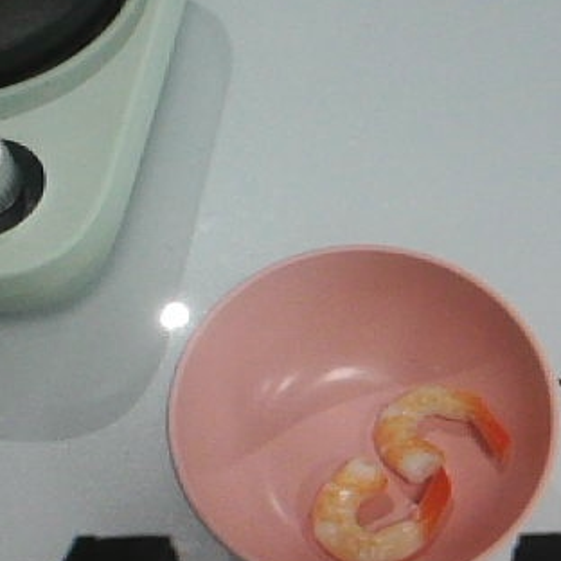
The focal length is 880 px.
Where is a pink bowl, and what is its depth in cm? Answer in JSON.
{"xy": [288, 373], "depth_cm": 35.3}
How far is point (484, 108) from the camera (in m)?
0.45
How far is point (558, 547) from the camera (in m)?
0.11
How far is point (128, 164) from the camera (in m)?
0.37
